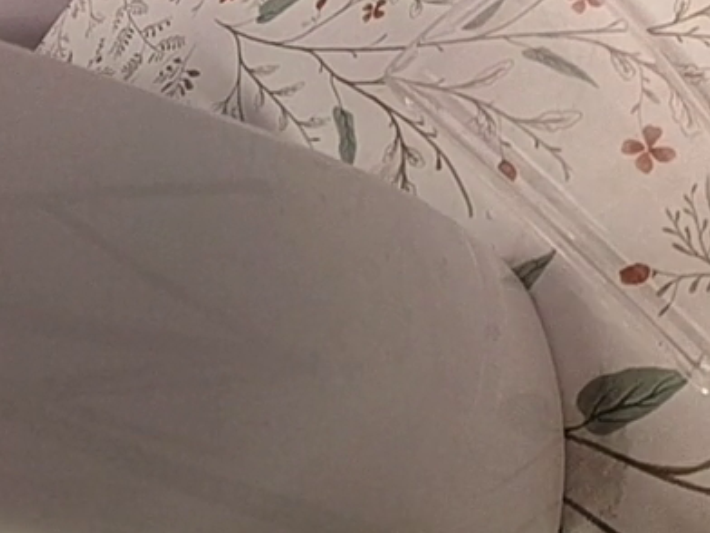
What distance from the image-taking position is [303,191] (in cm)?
11.1

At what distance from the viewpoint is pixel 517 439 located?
0.411ft

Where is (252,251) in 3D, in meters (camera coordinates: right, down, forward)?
(-0.017, -0.003, 0.099)

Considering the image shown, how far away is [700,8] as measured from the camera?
159mm

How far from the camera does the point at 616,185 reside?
15.7cm

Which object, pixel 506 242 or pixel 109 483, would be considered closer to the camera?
pixel 109 483

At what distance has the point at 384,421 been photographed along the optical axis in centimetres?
10.5

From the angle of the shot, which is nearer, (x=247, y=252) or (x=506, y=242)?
(x=247, y=252)

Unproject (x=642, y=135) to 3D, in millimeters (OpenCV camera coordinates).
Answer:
(80, -37, 157)

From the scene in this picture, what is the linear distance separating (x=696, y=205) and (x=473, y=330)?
72mm

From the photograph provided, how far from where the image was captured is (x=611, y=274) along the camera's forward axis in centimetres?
14.9

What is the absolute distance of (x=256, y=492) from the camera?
0.287 ft

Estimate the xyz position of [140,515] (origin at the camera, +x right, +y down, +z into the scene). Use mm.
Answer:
(-29, 34, 76)

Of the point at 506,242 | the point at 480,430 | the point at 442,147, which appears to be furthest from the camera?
the point at 442,147

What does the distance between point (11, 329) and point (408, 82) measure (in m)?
0.169

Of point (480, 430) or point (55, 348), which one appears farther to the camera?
point (480, 430)

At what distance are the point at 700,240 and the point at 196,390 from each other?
0.125 metres

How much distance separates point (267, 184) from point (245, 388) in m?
0.037

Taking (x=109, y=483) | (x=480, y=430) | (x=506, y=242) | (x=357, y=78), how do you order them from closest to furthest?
(x=109, y=483) → (x=480, y=430) → (x=506, y=242) → (x=357, y=78)

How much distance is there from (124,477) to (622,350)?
117mm

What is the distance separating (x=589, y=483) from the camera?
13.4cm

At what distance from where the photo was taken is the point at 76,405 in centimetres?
7.4

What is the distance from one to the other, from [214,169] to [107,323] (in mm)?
34
